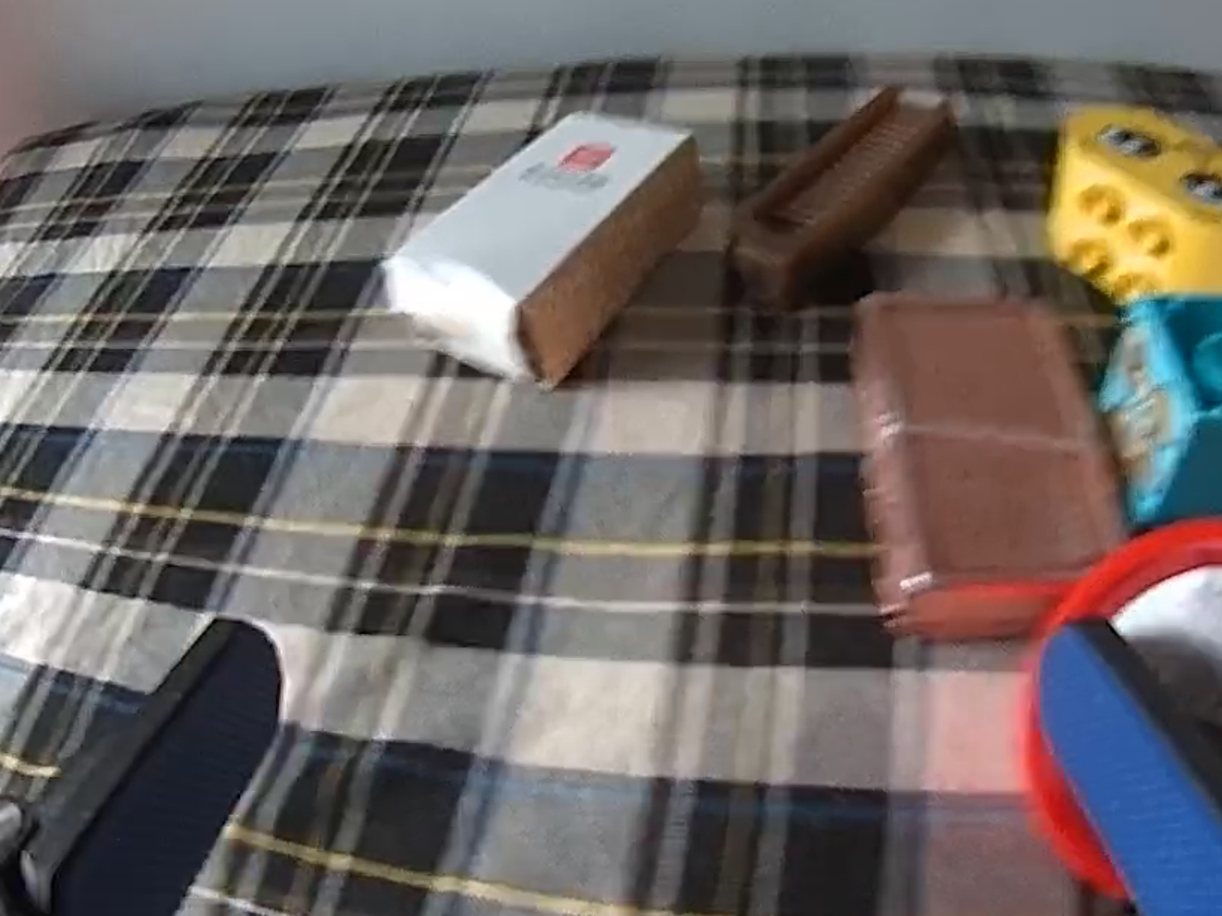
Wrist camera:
In this wrist-camera image, is the brown comb farther from the camera than the brown box at pixel x=982, y=482 or closer to it? -> farther
Quick one: the brown comb wider than 4 centimetres? Yes or no? -> No
Consider the teal block at pixel x=1221, y=408. Is the brown comb to its right or its left in the image? -> left
Imagine someone sliding the white-and-cork box at pixel x=549, y=243 over to the yellow face block at pixel x=1146, y=199. Right or left, in the image? -> right
